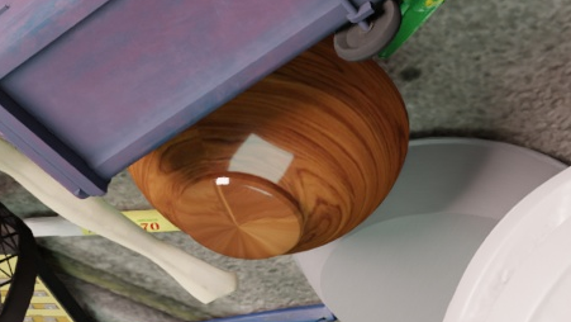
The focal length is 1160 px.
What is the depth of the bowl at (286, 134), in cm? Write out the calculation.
Edges: (168, 221), (390, 77)
Real span ≈ 12.8 cm
Span in the image = √((390 − 168)² + (221 − 77)²) = 265 px
Distance from the camera = focal length × real span ÷ span in the image = 1160 × 12.8 ÷ 265 = 56.0 cm
